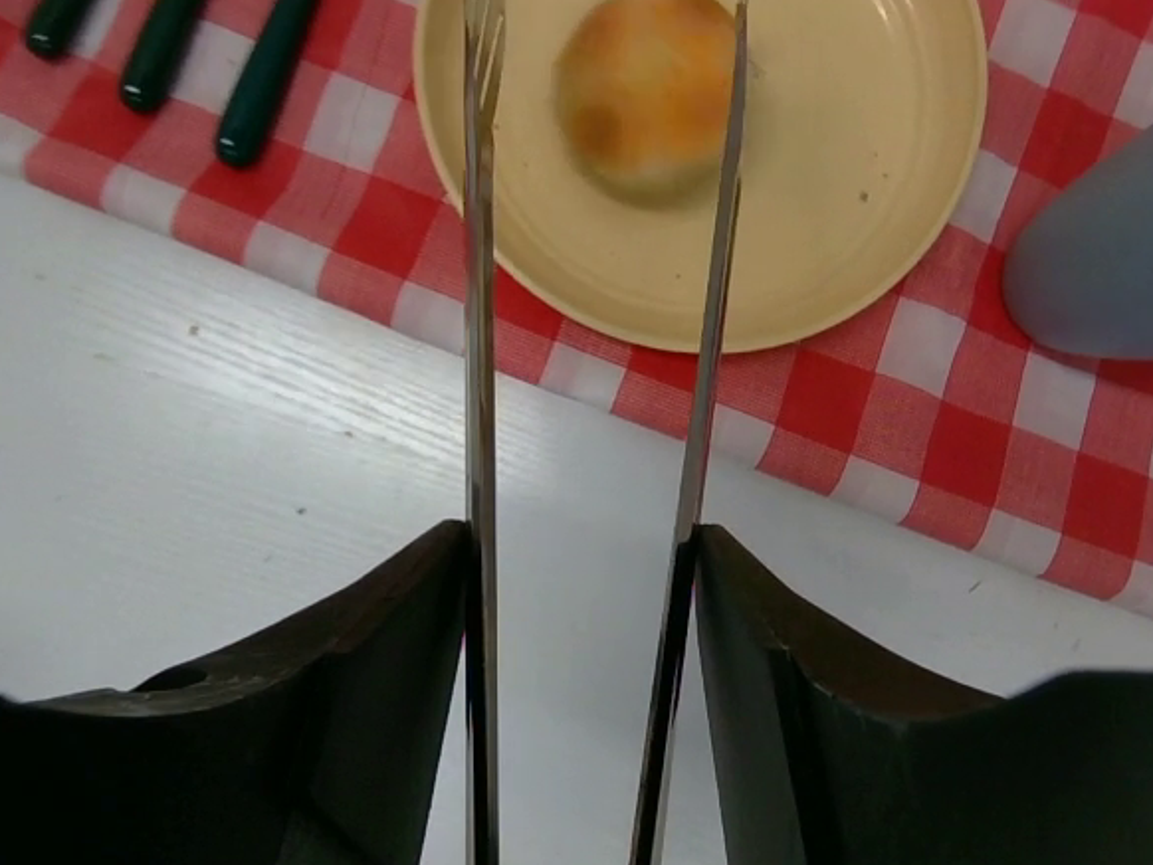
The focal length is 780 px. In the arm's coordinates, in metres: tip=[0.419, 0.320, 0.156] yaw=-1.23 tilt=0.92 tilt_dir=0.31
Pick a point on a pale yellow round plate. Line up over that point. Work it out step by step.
Pale yellow round plate: pixel (866, 76)
Spot straight below the gripper: (584, 510)
Error right in the image ≈ 0.105 m
Error up in the image ≈ 0.161 m
Image right, in the arm's axes = (cos(yaw), sin(yaw)) = (cos(-1.23), sin(-1.23)) = (0.334, -0.942)
Image up, in the arm's axes = (-sin(yaw), cos(yaw)) = (0.942, 0.334)
Move = error right × image right + error up × image up = 0.105 × (0.334, -0.942) + 0.161 × (0.942, 0.334) = (0.187, -0.045) m
Goal = tip + move = (0.419, 0.320) + (0.187, -0.045) = (0.606, 0.275) m
Length of the move = √(0.187² + (-0.045)²) = 0.192 m
Already lined up (within 0.02 m)? 0.192 ≥ 0.02, so no
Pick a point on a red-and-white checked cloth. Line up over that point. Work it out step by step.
Red-and-white checked cloth: pixel (1078, 472)
Spot straight below the gripper: (584, 510)
Error right in the image ≈ 0.185 m
Error up in the image ≈ 0.014 m
Image right, in the arm's axes = (cos(yaw), sin(yaw)) = (cos(-1.23), sin(-1.23)) = (0.334, -0.942)
Image up, in the arm's axes = (-sin(yaw), cos(yaw)) = (0.942, 0.334)
Move = error right × image right + error up × image up = 0.185 × (0.334, -0.942) + 0.014 × (0.942, 0.334) = (0.075, -0.170) m
Goal = tip + move = (0.419, 0.320) + (0.075, -0.170) = (0.494, 0.150) m
Length of the move = √(0.075² + (-0.170)²) = 0.186 m
Already lined up (within 0.02 m)? 0.186 ≥ 0.02, so no
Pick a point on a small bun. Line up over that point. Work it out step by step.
Small bun: pixel (642, 76)
Spot straight below the gripper: (584, 510)
Error right in the image ≈ 0.019 m
Error up in the image ≈ 0.142 m
Image right, in the arm's axes = (cos(yaw), sin(yaw)) = (cos(-1.23), sin(-1.23)) = (0.334, -0.942)
Image up, in the arm's axes = (-sin(yaw), cos(yaw)) = (0.942, 0.334)
Move = error right × image right + error up × image up = 0.019 × (0.334, -0.942) + 0.142 × (0.942, 0.334) = (0.140, 0.030) m
Goal = tip + move = (0.419, 0.320) + (0.140, 0.030) = (0.559, 0.350) m
Length of the move = √(0.140² + 0.030²) = 0.143 m
Already lined up (within 0.02 m)? 0.143 ≥ 0.02, so no
